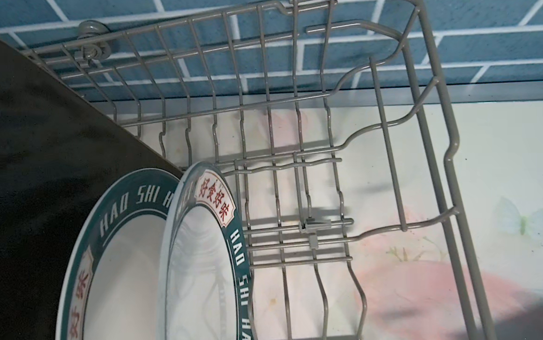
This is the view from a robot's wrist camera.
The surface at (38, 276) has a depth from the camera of 135 mm.
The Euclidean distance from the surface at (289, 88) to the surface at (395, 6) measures 117 mm.
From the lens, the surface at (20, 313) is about 124 mm away.
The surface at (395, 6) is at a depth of 281 mm.
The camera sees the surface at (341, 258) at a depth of 281 mm.
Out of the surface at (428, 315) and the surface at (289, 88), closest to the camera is the surface at (428, 315).
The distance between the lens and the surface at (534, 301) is 271 mm.
